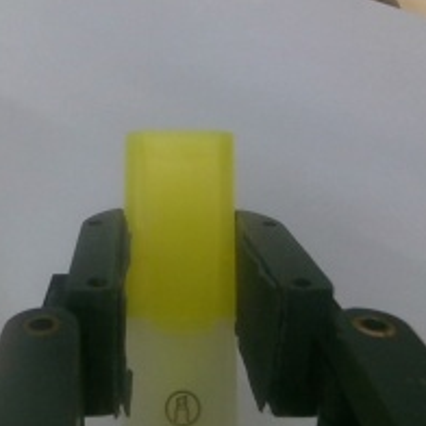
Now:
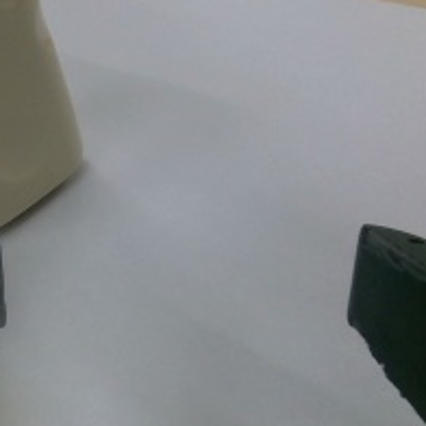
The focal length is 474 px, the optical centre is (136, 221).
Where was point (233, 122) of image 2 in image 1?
[58, 155]
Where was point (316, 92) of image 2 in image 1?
[163, 106]
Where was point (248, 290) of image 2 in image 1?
out of view
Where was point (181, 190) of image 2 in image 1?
out of view
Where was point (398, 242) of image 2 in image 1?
on the gripper
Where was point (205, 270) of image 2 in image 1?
hidden
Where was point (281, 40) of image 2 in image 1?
[127, 16]
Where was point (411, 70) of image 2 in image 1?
[276, 74]
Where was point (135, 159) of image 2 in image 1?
out of view
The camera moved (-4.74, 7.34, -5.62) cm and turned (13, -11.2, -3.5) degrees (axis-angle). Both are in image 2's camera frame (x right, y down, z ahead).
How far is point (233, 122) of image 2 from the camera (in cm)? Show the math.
Match in image 1: (58, 155)
Lens distortion: small
Without the rotation = (58, 155) rotated by (-13, 11.2, 3.5) degrees = (153, 262)
Shift in y = 262 - 122 = 140 px
Pixels from centre = 262 - 221 = 41 px
Depth = (focal length * move down - pixels from centre * move ahead) / shift = (474 * 7.34 - 41 * (-5.62)) / 140 = (3479.16 - (-230.42)) / 140 = 3709.58 / 140 = 26.5 cm
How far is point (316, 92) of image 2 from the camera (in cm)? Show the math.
Match in image 1: (163, 106)
Lens distortion: small
Without the rotation = (163, 106) rotated by (-13, 11.2, 3.5) degrees = (260, 219)
Shift in y = 219 - 92 = 127 px
Pixels from centre = 219 - 221 = -2 px
Depth = (focal length * move down - pixels from centre * move ahead) / shift = (474 * 7.34 - (-2) * (-5.62)) / 127 = (3479.16 - 11.24) / 127 = 3467.92 / 127 = 27.3 cm
